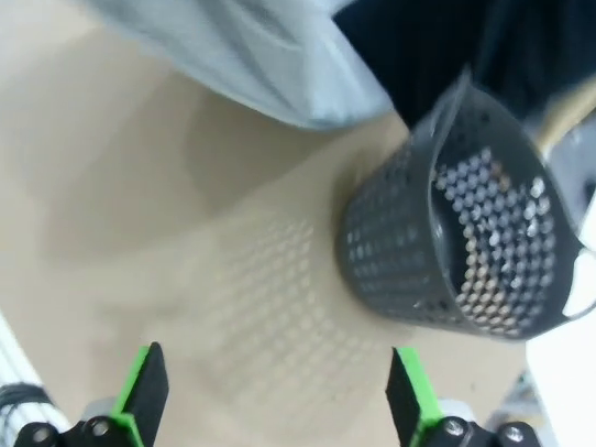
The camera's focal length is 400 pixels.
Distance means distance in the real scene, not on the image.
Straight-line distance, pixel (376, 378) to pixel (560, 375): 467 mm.
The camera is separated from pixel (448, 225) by 544 mm.
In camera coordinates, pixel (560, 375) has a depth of 631 mm.
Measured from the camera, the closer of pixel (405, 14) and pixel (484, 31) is pixel (484, 31).
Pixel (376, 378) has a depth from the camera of 470 mm.
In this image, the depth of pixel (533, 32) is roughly 392 mm.
